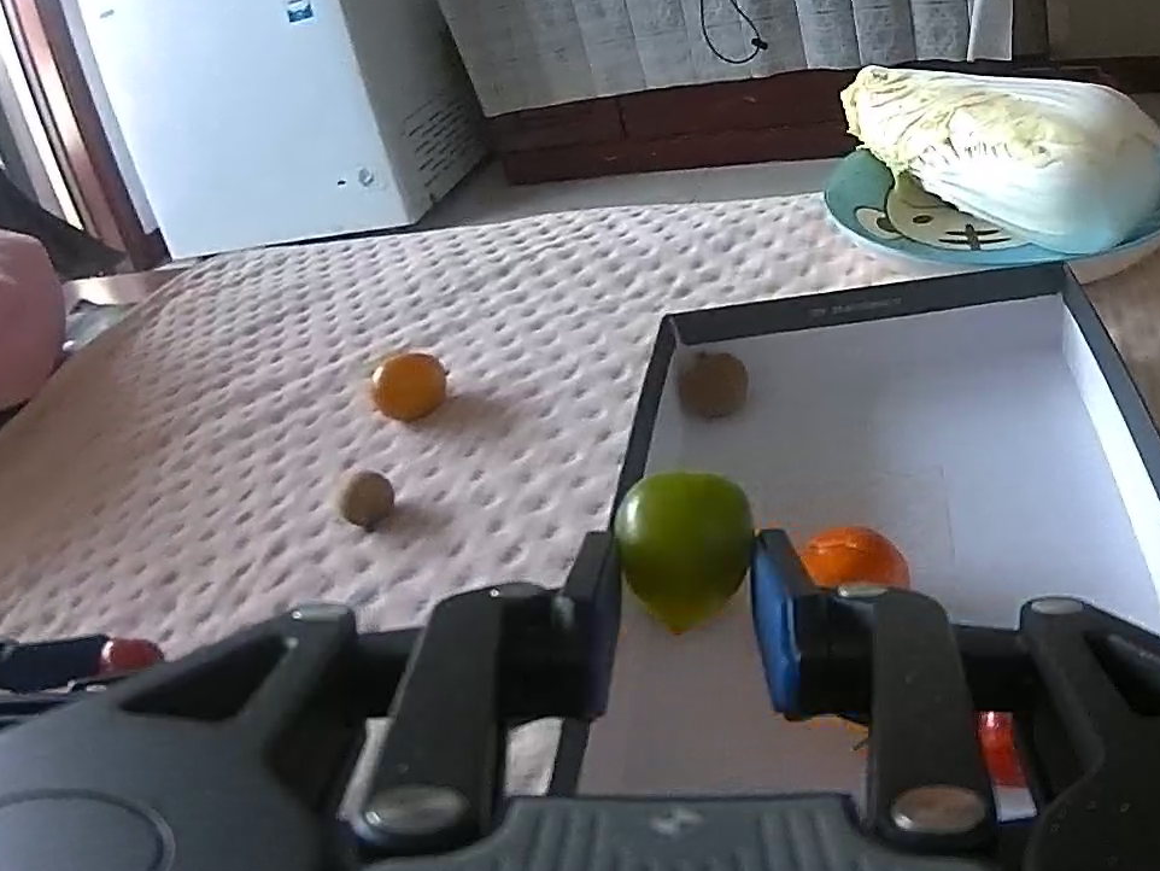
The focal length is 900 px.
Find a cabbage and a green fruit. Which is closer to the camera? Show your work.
Cabbage: pixel (1050, 159), depth ≈ 39.0 cm
Green fruit: pixel (681, 530), depth ≈ 13.6 cm
Compare the depths: 13.6 < 39.0
Closer: green fruit
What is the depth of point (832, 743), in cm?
23.1
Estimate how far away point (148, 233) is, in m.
2.193
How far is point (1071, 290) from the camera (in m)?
0.339
